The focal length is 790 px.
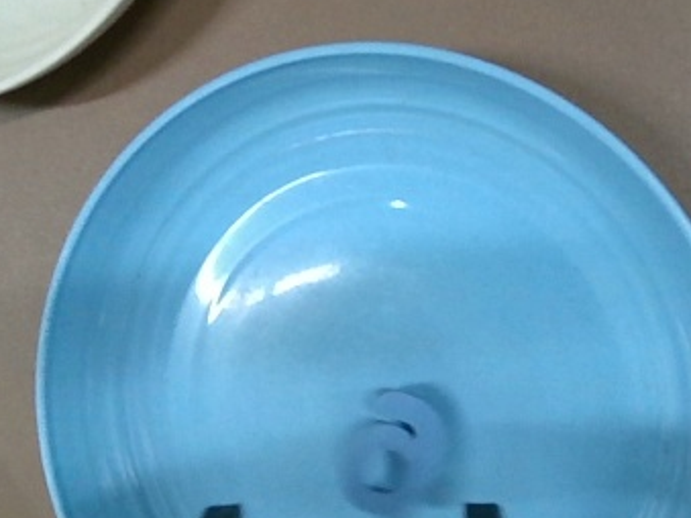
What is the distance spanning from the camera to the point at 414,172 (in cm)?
21.7

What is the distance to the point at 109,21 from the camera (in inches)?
9.12

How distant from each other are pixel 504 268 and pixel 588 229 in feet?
0.084

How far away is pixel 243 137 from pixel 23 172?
95 millimetres

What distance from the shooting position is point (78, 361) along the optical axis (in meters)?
0.241

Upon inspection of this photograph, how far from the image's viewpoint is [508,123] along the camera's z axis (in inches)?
7.77

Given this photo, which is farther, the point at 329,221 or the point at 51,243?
the point at 51,243

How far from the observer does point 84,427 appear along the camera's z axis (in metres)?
0.244

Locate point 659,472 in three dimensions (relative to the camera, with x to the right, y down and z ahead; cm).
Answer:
(7.9, 5.4, 19.4)

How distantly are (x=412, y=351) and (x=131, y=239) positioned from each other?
88 mm

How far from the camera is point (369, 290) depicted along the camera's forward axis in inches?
8.96

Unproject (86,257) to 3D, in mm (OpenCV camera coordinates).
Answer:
(-74, 0, 234)

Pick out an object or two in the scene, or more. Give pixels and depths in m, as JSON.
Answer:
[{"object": "small blue letter", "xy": [400, 445], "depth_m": 0.218}, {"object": "plate", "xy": [604, 290], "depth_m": 0.200}]

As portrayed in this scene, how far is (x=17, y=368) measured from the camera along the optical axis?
280 mm

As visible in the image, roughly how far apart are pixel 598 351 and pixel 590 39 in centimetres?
8.3

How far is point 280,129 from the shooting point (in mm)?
222

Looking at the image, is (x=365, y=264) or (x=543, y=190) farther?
(x=365, y=264)

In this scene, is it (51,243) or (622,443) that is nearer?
(622,443)
